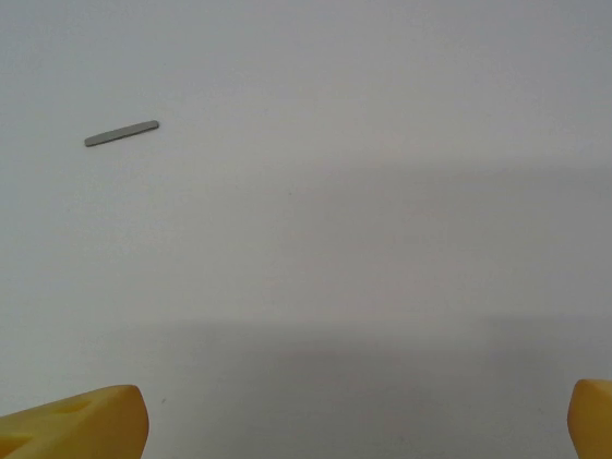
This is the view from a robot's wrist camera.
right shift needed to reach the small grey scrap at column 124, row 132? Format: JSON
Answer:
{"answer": false}
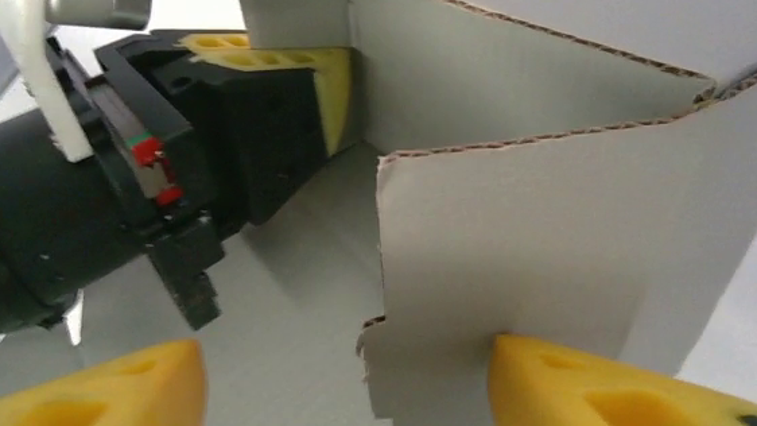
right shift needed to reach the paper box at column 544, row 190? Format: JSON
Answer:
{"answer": true}
